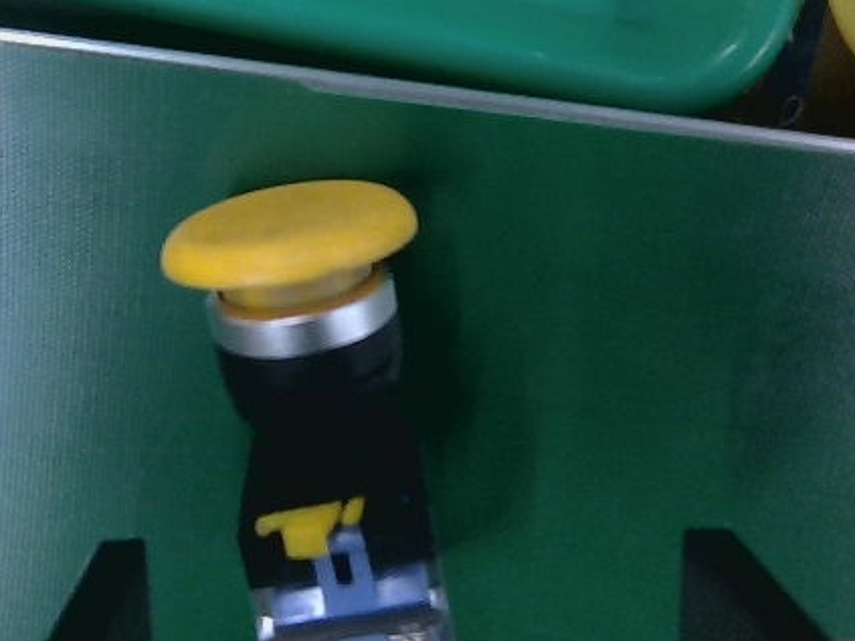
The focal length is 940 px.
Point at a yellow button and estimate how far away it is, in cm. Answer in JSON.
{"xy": [298, 241], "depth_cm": 14.2}
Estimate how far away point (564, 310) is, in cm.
16.5
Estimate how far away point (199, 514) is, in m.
0.174
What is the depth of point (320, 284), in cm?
14.5
